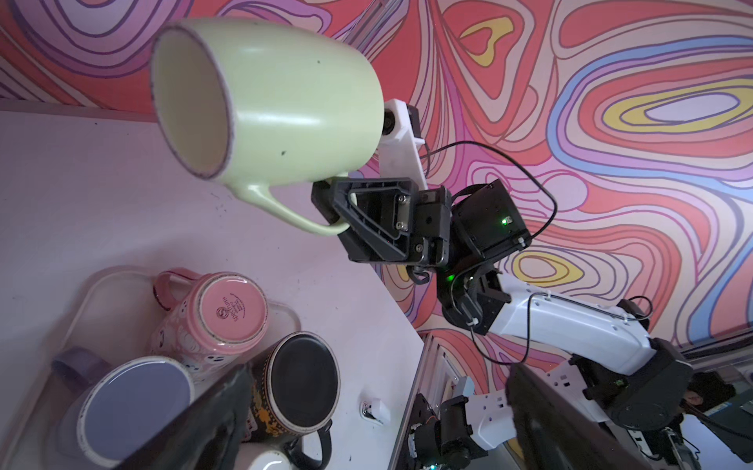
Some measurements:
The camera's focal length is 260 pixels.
Say the tray at pixel column 119, row 315 is blown rightward. Does it drift toward the edge or the middle of the image?
(1) the edge
(2) the middle

(2) the middle

If arms enter from the left and right edges of the photo and the nearer arm always does the grasp, should the left arm take the tray at pixel column 119, row 315?
(1) no
(2) yes

(2) yes

If you index the photo as a matrix with rows counted from the top, does the black mug at pixel column 294, row 371 sit in an earlier row than the tan mug at pixel column 268, row 98?
(1) yes
(2) no

(2) no

